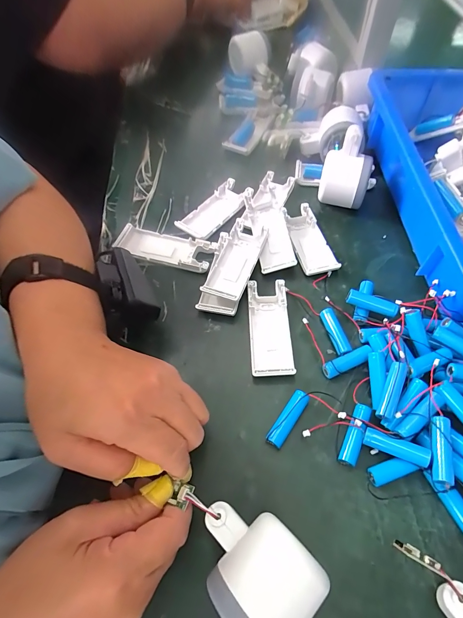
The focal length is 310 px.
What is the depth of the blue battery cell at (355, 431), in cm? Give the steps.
Opposite edges: (365, 404), (345, 464)
Actual size ≈ 5.2 cm
Size in the image = √((365 - 345)² + (464 - 404)²) = 63 px
Distance = focal length × actual size / size in the image = 310 × 5.2 / 63 = 25.6 cm
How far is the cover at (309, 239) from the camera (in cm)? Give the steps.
Opposite edges: (285, 209), (318, 274)
Actual size ≈ 8.5 cm
Size in the image = √((318 - 285)² + (274 - 209)²) = 73 px
Distance = focal length × actual size / size in the image = 310 × 8.5 / 73 = 36.1 cm
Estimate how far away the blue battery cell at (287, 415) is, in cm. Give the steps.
Opposite edges: (304, 392), (271, 444)
Actual size ≈ 5.3 cm
Size in the image = √((304 - 271)² + (444 - 392)²) = 62 px
Distance = focal length × actual size / size in the image = 310 × 5.3 / 62 = 26.5 cm
